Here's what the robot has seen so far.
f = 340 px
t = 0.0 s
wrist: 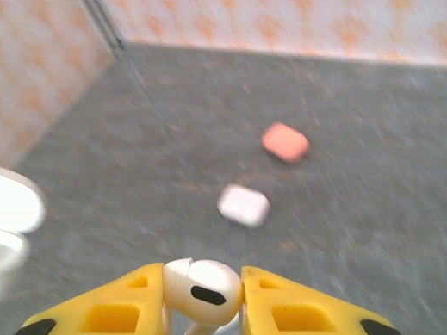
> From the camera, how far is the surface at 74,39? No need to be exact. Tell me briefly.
Approximately 30 in.
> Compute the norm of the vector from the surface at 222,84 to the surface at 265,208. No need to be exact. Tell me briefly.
Best guess: 11 in.
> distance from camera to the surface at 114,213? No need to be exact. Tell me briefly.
It's 20 in away.
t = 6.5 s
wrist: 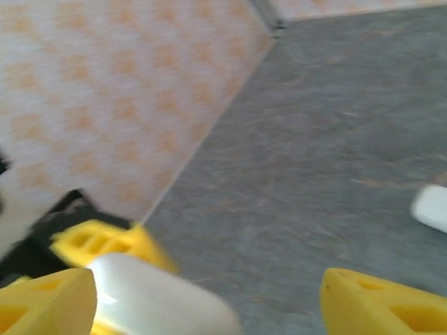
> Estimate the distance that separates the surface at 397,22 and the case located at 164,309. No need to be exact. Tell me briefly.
The distance is about 24 in.
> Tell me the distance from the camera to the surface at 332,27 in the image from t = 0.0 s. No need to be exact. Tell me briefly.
Roughly 22 in from the viewpoint.
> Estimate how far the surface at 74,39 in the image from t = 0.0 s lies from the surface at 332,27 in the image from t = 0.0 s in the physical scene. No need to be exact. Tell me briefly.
Just about 23 in.
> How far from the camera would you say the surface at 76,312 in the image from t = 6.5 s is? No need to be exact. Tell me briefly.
Somewhere near 3 in.
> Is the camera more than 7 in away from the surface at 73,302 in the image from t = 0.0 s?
Nope
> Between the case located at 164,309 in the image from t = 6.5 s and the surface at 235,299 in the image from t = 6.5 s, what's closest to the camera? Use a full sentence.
The closer one is the case located at 164,309 in the image from t = 6.5 s.
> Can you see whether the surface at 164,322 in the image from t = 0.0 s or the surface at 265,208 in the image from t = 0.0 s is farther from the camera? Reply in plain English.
Probably the surface at 265,208 in the image from t = 0.0 s.
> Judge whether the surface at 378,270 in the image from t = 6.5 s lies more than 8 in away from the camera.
Yep
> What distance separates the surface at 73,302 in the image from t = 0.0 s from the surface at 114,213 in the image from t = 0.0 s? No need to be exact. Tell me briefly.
~18 in
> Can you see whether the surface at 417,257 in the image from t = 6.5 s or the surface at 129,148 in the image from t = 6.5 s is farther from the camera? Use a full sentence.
The surface at 129,148 in the image from t = 6.5 s is the farther one.
